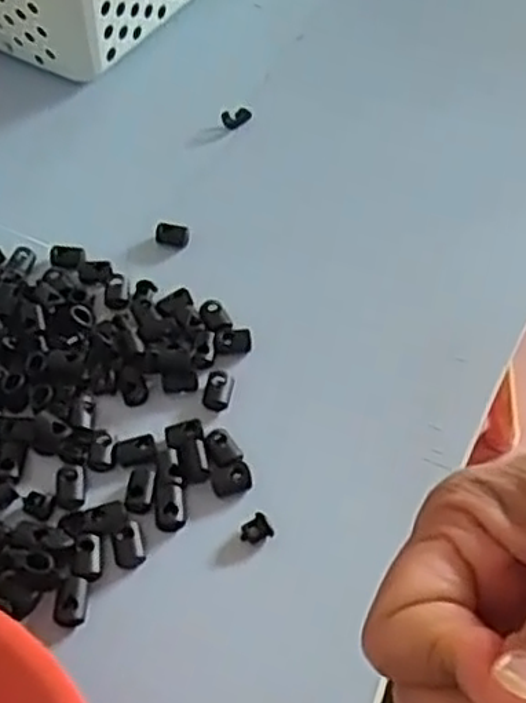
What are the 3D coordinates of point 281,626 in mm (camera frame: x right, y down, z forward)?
(6, 95, 308)

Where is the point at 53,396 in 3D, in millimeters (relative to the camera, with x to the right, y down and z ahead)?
(-82, 17, 342)

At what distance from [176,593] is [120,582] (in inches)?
0.79

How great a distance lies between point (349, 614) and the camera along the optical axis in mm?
311

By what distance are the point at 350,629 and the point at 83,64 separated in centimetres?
31.5

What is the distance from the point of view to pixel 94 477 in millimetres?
333

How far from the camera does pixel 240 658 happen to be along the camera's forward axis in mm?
304

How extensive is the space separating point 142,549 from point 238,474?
0.04 meters

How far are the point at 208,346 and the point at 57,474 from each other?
3.16 inches

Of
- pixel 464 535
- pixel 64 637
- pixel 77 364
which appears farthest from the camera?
pixel 77 364

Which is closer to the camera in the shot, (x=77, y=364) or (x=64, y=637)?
(x=64, y=637)

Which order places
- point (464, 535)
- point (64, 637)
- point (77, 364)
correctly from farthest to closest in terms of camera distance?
1. point (77, 364)
2. point (64, 637)
3. point (464, 535)

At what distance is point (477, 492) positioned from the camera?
0.23 metres

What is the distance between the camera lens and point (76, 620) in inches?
11.77

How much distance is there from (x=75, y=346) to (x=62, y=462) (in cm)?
4.8

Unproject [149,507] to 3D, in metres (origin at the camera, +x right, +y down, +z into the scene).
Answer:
(-0.042, 0.057, 0.322)

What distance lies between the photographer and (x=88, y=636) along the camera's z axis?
0.30 m

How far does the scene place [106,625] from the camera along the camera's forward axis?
303 millimetres

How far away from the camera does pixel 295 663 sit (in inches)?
11.93

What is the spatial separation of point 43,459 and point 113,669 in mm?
84

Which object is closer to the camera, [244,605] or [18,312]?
[244,605]

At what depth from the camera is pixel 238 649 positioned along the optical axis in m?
0.30

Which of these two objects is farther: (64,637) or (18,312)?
(18,312)
